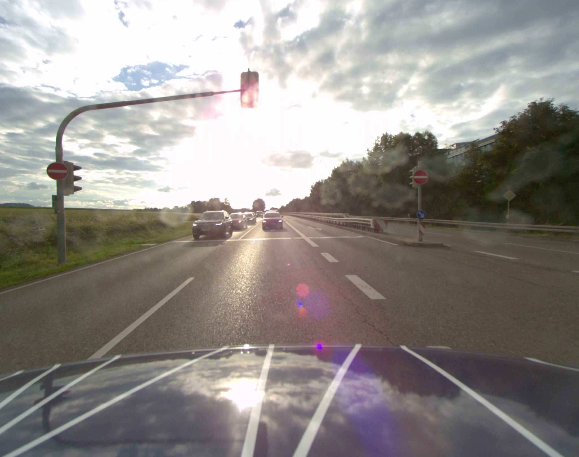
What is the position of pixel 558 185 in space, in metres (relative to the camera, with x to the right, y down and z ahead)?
(16.90, -2.75, 17.33)

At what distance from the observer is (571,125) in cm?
1654

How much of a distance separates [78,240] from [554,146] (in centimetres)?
2775

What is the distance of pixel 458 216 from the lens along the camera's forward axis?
96.0 ft

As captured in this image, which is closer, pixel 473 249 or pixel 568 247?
pixel 473 249

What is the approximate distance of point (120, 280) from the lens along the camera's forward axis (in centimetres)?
635

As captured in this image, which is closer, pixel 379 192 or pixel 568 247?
pixel 568 247

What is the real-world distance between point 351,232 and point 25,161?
16.1m

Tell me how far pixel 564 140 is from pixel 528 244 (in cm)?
781

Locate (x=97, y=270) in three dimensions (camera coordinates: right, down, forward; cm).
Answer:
(-588, 129, 750)

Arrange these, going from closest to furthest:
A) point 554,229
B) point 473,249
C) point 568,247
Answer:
point 473,249
point 568,247
point 554,229

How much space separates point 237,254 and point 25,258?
693 cm

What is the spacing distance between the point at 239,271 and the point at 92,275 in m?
4.16

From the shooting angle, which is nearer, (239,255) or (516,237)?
(239,255)

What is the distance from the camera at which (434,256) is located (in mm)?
9089

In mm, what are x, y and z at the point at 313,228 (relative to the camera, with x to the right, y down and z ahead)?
(2046, -2, 22784)

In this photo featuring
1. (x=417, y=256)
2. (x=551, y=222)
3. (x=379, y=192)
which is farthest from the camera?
(x=379, y=192)

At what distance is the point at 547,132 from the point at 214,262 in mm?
22708

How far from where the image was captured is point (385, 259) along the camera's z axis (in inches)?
339

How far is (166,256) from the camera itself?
9.61 metres

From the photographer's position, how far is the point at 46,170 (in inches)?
302

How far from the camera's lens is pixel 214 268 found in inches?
299

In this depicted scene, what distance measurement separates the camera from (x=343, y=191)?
59194mm
